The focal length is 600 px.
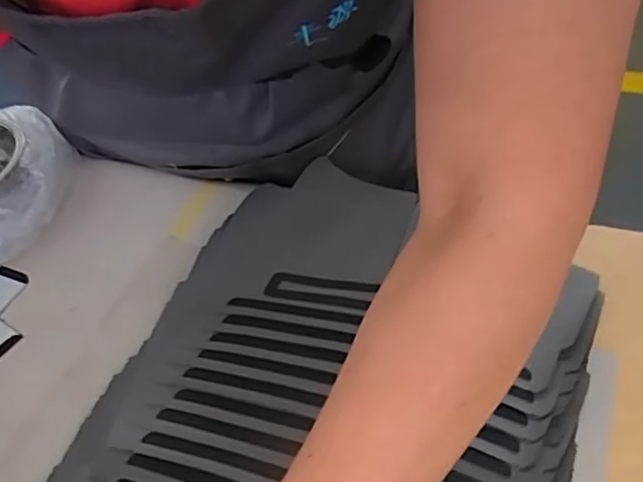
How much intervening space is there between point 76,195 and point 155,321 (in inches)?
7.44

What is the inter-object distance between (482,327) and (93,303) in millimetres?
348

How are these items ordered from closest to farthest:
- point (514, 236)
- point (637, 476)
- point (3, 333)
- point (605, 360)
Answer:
1. point (514, 236)
2. point (637, 476)
3. point (605, 360)
4. point (3, 333)

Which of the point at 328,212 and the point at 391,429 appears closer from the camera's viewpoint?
the point at 391,429

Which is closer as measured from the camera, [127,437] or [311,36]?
[311,36]

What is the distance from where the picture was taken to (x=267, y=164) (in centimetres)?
52.3

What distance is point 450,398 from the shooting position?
24.9 centimetres

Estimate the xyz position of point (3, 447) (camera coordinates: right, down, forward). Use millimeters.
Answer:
(-222, 144, 404)

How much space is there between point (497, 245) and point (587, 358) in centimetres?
21.4

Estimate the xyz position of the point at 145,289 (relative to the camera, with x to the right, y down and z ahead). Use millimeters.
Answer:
(-145, 40, 484)

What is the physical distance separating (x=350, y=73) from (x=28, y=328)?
0.327 metres

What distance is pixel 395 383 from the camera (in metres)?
0.254

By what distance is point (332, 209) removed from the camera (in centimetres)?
51.5

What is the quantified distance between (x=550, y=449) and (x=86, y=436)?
301mm

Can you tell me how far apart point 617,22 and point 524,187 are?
0.067 meters

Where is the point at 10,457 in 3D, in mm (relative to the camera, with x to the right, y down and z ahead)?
(-213, 148, 397)

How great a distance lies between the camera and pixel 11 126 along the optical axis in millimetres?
533

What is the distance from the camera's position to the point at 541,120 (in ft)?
0.749

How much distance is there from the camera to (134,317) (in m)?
0.464

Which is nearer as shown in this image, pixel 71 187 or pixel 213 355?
pixel 213 355

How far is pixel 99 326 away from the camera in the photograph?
1.526 feet

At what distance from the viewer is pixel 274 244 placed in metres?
0.494

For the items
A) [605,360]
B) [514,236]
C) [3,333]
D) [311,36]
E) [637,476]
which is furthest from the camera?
[3,333]
